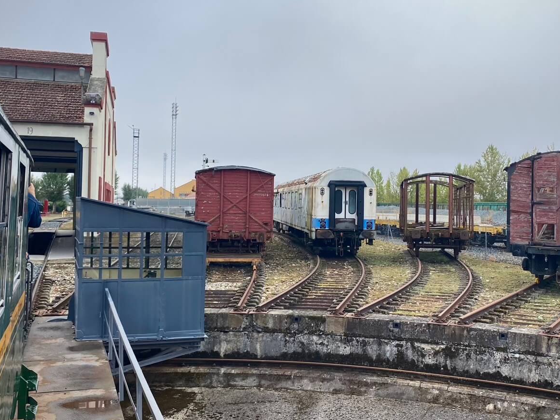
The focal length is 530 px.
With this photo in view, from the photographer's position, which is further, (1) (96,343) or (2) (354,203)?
(2) (354,203)

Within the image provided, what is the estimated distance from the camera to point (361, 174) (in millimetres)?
19324

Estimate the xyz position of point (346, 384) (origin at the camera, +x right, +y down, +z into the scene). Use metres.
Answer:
(1.15, 3.02, 9.09)

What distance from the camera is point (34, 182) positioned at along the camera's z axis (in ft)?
172

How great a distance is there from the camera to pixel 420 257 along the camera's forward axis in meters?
19.8

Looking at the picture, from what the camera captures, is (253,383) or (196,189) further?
(196,189)

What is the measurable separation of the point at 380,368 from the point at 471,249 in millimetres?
16530

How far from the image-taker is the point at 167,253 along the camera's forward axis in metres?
8.10

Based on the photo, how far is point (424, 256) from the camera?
19965 mm

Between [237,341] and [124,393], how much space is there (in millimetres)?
2242

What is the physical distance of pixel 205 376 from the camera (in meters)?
9.50

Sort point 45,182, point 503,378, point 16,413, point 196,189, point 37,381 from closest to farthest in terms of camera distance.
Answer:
point 16,413 → point 37,381 → point 503,378 → point 196,189 → point 45,182

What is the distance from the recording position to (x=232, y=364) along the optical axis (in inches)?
394

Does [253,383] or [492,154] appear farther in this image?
[492,154]

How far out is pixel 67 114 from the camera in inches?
671

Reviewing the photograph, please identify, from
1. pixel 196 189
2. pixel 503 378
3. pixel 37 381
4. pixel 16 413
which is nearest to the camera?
pixel 16 413

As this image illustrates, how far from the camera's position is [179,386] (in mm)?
9048

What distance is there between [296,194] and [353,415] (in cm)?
1565

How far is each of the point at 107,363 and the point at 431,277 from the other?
10397 millimetres

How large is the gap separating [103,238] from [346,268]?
9956 mm

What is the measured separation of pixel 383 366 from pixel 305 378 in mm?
1529

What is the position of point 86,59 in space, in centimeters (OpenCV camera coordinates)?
(-753, -585, 2094)

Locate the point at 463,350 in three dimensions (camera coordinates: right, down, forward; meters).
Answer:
(3.24, 2.48, 9.22)
